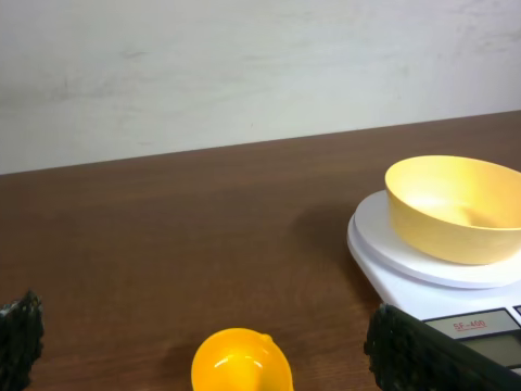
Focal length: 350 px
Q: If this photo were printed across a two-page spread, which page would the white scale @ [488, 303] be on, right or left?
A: right
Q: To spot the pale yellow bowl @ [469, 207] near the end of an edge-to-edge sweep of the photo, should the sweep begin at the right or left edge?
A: left
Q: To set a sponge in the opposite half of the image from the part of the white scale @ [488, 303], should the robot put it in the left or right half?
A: left
